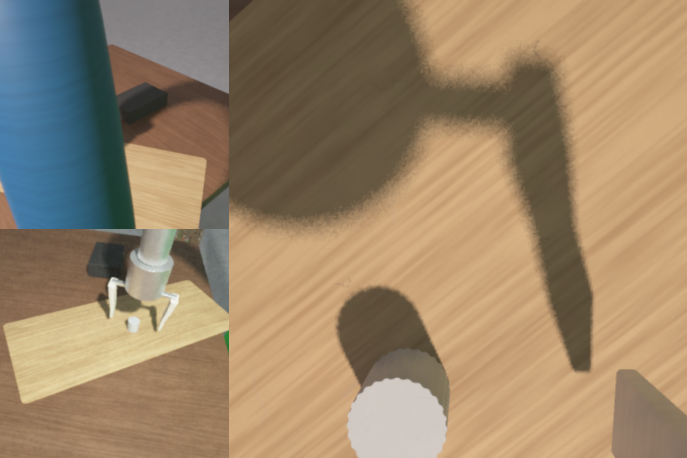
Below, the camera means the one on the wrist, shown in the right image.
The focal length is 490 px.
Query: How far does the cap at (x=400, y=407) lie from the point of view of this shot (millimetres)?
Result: 126 mm
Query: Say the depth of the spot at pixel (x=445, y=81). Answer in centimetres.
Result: 14.5 cm
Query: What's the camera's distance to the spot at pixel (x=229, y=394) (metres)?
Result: 0.152 m
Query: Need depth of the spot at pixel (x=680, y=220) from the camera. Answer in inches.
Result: 5.8 in
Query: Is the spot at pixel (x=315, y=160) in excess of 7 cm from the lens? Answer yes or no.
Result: Yes
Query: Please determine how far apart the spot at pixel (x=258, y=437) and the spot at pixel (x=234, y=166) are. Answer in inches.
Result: 3.3 in
